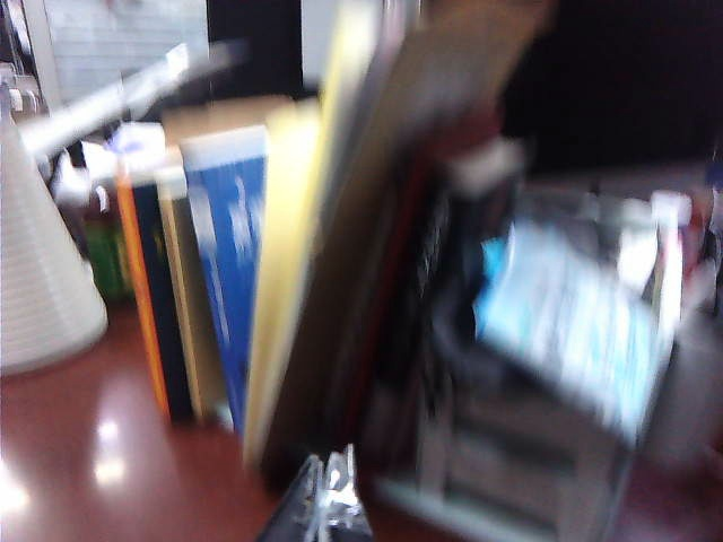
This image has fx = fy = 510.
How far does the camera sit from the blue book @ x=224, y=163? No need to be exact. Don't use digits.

thirty-six centimetres

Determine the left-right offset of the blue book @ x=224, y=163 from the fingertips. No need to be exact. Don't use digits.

ten centimetres left

